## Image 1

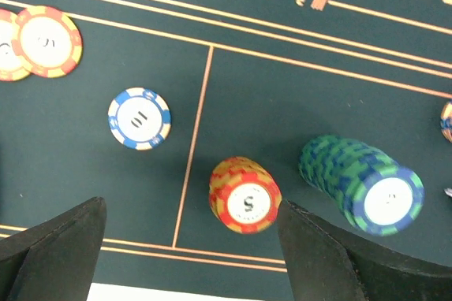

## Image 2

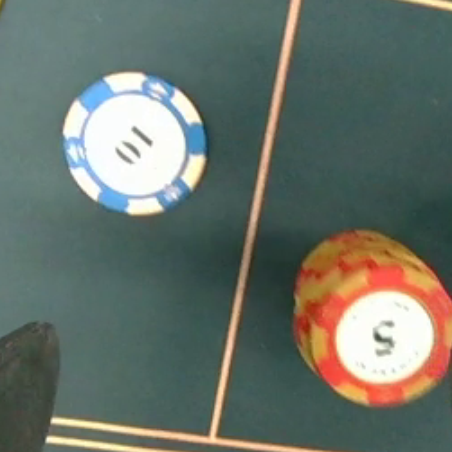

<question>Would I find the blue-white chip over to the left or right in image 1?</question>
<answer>Left.</answer>
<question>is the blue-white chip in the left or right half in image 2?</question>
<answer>Left.</answer>
